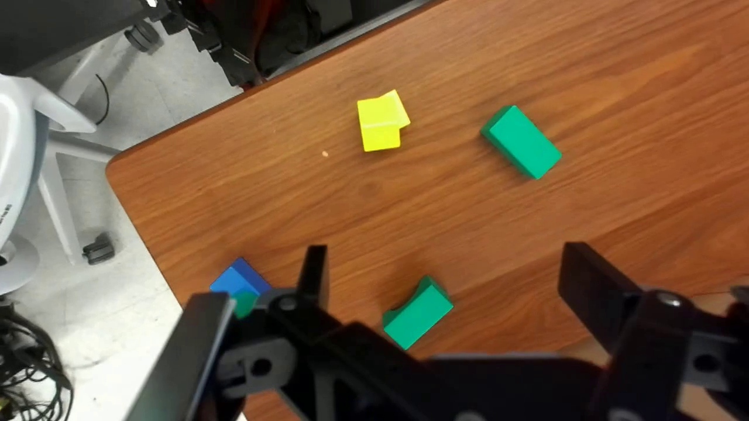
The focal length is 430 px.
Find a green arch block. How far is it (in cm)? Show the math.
Position in the image: (418, 316)
Opposite edges: (405, 301), (430, 328)
Apparent size = √((430 − 405)² + (328 − 301)²) = 37 px
Actual size ≈ 3.2 cm
Distance from the camera = focal length × actual size / apparent size = 430 × 3.2 / 37 = 37.2 cm
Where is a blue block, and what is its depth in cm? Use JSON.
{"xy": [237, 278], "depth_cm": 36.7}
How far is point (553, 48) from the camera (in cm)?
37.4
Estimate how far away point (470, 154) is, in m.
0.386
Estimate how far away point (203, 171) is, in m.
0.379
